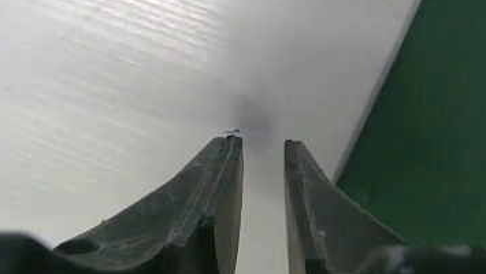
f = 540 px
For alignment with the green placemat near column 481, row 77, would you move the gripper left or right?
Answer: Right
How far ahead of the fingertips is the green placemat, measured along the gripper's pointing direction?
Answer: 0.017 m
